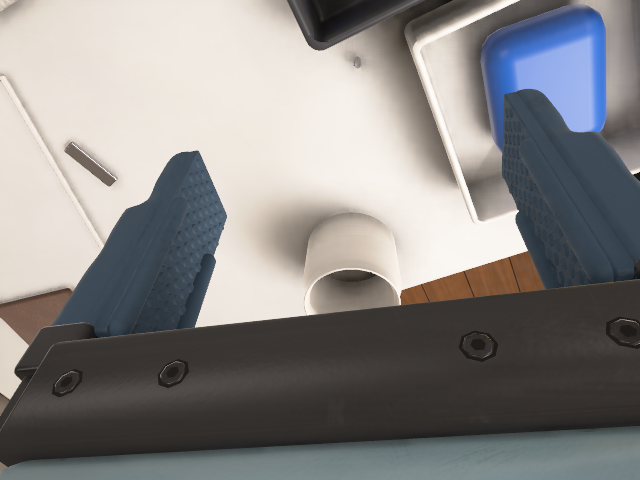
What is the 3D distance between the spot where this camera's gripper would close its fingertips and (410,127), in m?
0.26

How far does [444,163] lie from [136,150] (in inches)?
11.01

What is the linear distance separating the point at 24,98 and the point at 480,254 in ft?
1.47

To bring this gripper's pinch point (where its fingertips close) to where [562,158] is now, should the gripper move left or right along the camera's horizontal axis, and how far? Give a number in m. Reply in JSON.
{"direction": "right", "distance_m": 0.045}

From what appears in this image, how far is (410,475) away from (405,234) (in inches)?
16.56

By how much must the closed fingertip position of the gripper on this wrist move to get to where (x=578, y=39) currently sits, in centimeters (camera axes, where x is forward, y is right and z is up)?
(15.2, 16.0, 10.6)

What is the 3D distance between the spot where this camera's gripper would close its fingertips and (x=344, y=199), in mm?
291

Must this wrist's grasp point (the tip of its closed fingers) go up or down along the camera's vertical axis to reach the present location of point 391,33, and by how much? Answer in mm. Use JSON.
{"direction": "up", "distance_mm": 132}

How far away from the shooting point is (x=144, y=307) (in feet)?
0.35

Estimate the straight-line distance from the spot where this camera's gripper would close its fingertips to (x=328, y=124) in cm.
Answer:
25.7

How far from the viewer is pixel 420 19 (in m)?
0.33

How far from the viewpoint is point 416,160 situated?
0.41 meters

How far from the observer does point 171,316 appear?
0.12 meters

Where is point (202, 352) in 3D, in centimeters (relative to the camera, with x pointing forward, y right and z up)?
(7.0, -1.8, -1.7)

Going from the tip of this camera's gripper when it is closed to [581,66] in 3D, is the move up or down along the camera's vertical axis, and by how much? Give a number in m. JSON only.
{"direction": "up", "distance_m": 0.092}

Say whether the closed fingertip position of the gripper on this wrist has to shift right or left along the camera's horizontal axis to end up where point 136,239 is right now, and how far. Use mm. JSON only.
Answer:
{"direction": "left", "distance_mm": 56}

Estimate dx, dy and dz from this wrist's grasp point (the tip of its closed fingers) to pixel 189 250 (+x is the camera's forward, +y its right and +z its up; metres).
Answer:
(-0.018, -0.048, -0.029)

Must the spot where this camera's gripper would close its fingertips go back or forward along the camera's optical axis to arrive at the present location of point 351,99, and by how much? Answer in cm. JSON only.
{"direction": "forward", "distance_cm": 23.2}

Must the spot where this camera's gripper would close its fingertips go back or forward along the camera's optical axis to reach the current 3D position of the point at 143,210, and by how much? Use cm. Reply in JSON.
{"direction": "back", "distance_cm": 2.5}

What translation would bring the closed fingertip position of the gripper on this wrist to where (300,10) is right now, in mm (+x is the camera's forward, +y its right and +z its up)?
(141, -22, 119)
